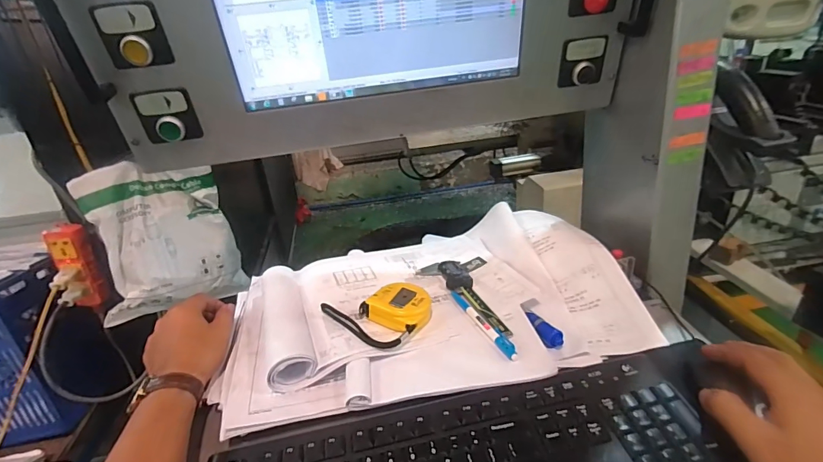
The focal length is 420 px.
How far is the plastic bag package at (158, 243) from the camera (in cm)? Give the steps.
Opposite edges: (125, 160), (165, 310)
Actual span ≈ 26.2 cm
Span in the image = √((165 − 125)² + (310 − 160)²) = 155 px
Distance from the camera = focal length × actual span / span in the image = 420 × 26.2 / 155 = 71.0 cm
